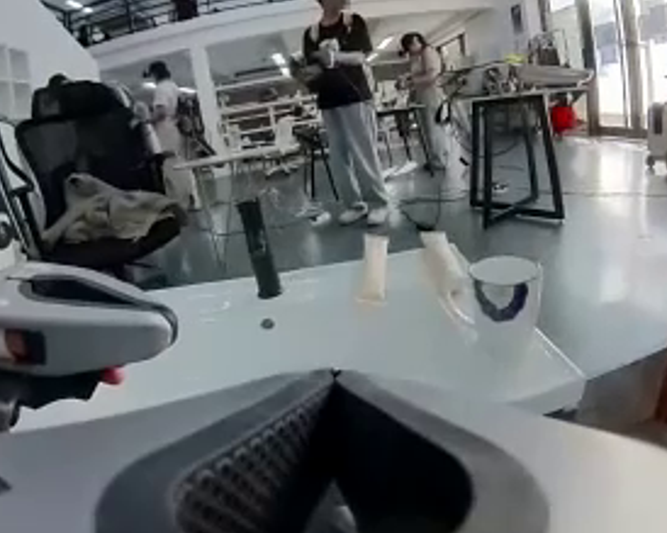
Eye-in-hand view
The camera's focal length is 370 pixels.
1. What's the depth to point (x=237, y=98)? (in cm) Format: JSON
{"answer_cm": 596.8}
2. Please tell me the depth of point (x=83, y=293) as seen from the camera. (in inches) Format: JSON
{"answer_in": 8.6}
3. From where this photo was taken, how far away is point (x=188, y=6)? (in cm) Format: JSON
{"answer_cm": 516.2}
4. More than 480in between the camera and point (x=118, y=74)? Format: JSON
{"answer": false}
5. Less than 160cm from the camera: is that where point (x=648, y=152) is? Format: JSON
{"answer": false}
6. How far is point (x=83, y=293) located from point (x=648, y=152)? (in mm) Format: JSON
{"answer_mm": 3670}
